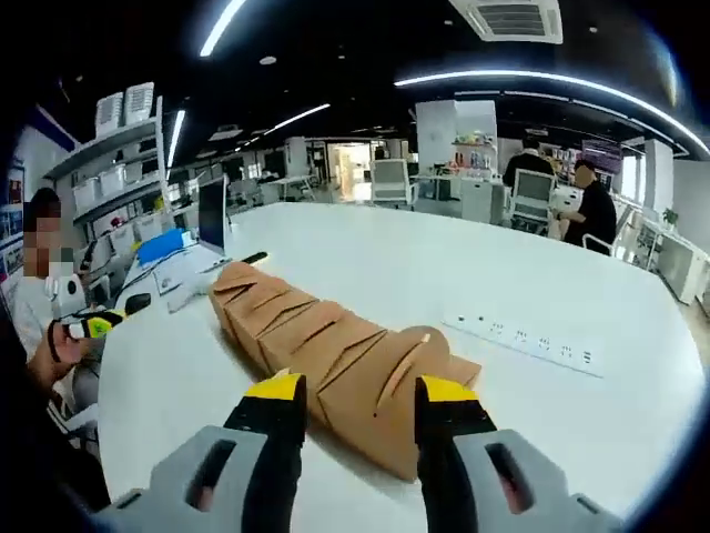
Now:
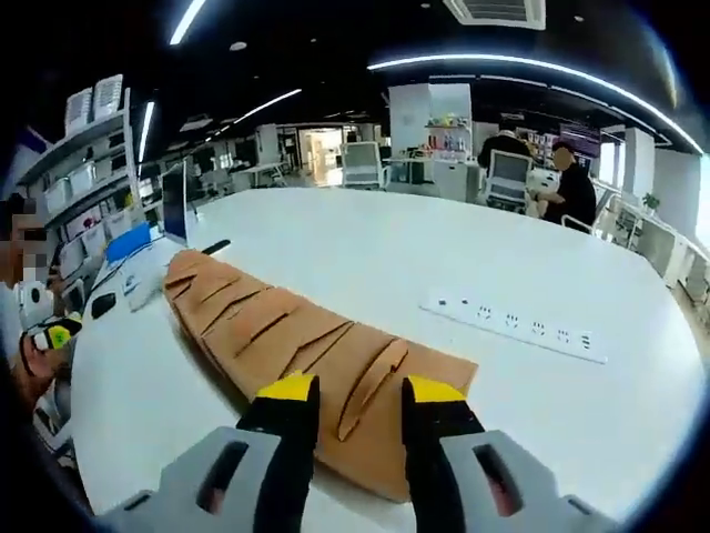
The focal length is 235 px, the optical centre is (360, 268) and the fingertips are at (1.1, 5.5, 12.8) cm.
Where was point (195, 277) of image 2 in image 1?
[248, 286]
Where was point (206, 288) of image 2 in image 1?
[259, 297]
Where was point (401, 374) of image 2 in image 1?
[414, 373]
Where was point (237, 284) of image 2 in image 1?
[287, 295]
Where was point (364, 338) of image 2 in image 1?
[395, 343]
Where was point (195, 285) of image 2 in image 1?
[246, 294]
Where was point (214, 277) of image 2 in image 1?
[266, 287]
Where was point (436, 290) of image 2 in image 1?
[455, 307]
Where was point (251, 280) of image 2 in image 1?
[298, 292]
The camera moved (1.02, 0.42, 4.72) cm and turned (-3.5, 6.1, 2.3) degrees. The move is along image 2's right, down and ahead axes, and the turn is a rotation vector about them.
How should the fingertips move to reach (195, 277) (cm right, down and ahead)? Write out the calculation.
Match in image 1: (248, 286)
Lens distortion: too large to triangulate
Depth by eye ≈ 24.3 cm
Right of the camera ≈ -20.7 cm
Down from the camera ≈ 1.1 cm
Offset = (right, down, depth) - fingertips = (-20.7, 1.1, 24.3) - (1.1, 5.5, 12.8) = (-21.8, -4.4, 11.5) cm
Is that point where the fingertips would close? no
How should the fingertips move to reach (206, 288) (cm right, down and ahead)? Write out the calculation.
Match in image 1: (259, 297)
Lens distortion: too large to triangulate
Depth by eye ≈ 22.1 cm
Right of the camera ≈ -17.1 cm
Down from the camera ≈ 2.2 cm
Offset = (right, down, depth) - fingertips = (-17.1, 2.2, 22.1) - (1.1, 5.5, 12.8) = (-18.2, -3.3, 9.3) cm
Is that point where the fingertips would close? no
